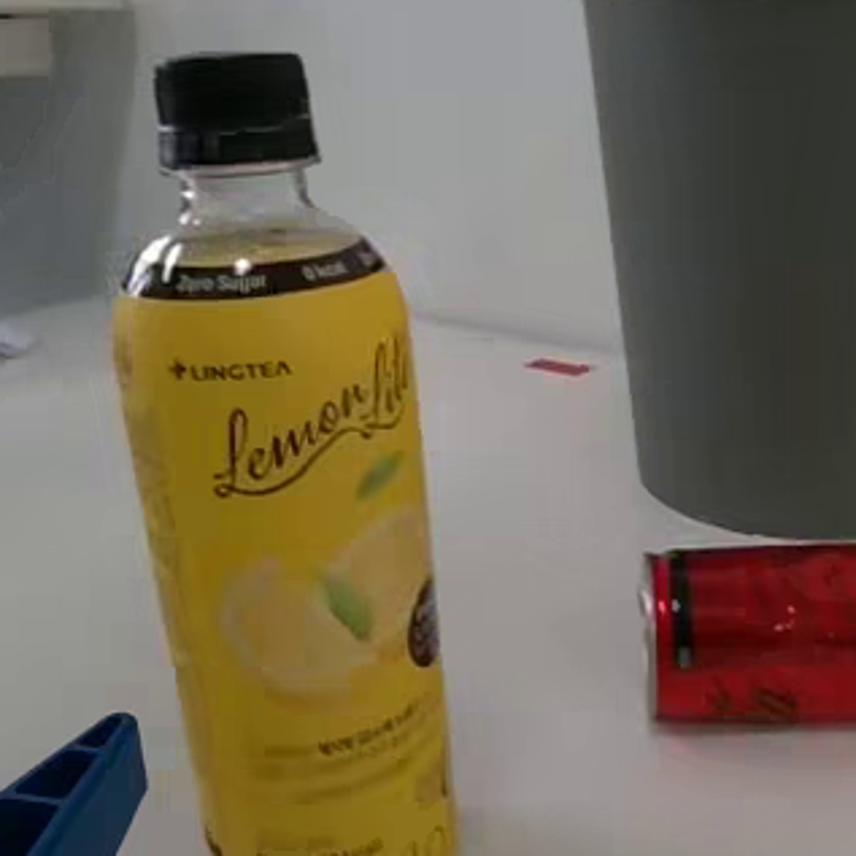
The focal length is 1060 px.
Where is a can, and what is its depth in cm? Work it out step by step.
Pixel: (816, 633)
Endpoints: (818, 546), (818, 727)
Size in the image = 727 − 546 = 181 px
Real size ≈ 5.6 cm
Distance = focal length × real size ÷ size in the image = 1060 × 5.6 ÷ 181 = 32.8 cm
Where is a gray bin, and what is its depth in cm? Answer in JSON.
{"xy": [822, 238], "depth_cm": 39.9}
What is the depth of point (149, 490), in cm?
21.9
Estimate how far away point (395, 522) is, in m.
0.230
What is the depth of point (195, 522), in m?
0.214
